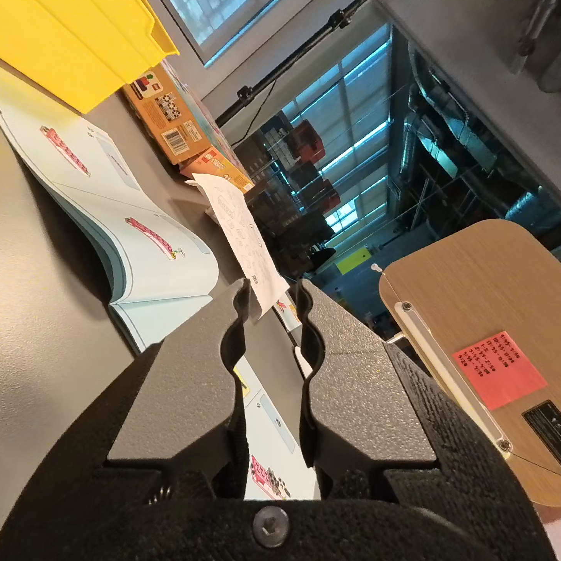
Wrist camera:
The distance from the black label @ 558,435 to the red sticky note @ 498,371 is 3.4 inches.
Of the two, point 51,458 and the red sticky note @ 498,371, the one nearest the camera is point 51,458.
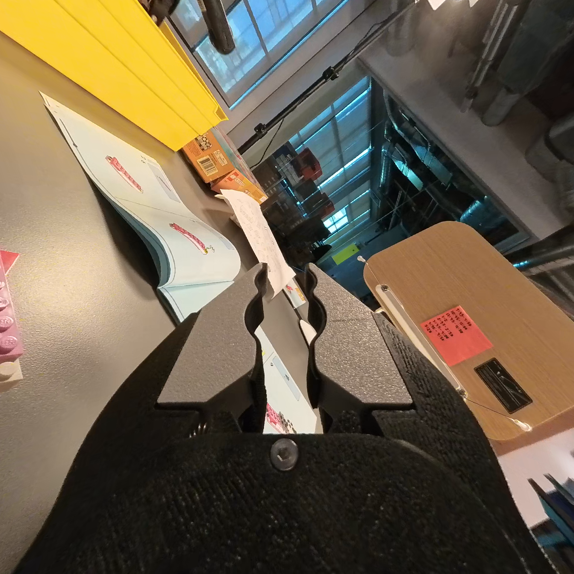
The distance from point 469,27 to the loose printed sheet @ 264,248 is 144.3 inches.
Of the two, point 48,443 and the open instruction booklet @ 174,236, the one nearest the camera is point 48,443.
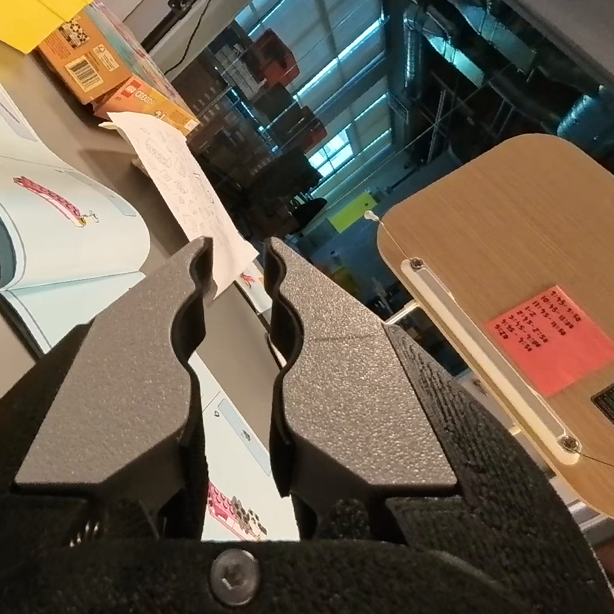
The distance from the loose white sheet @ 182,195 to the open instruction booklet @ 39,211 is 8.3 inches.
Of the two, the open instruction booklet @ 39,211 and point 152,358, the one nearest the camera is point 152,358.
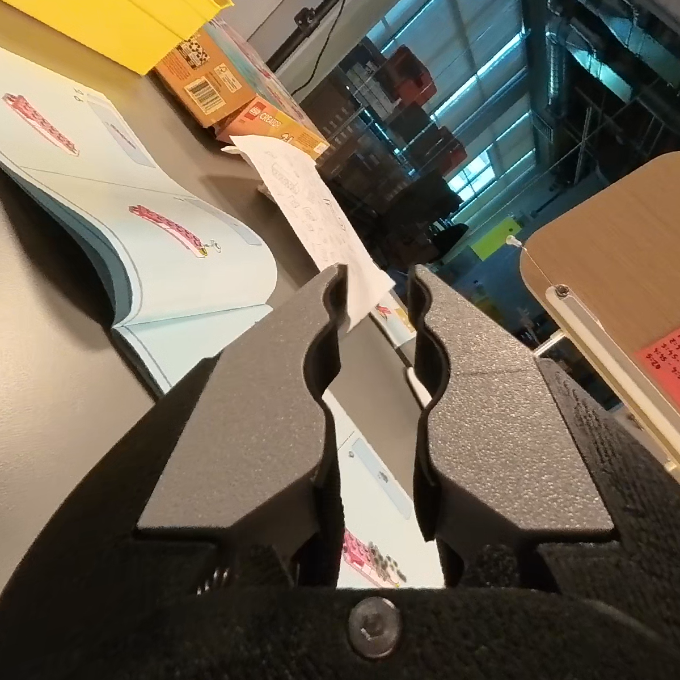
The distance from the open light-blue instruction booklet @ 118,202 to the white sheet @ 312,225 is 7.9 inches.
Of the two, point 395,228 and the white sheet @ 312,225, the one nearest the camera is the white sheet @ 312,225.
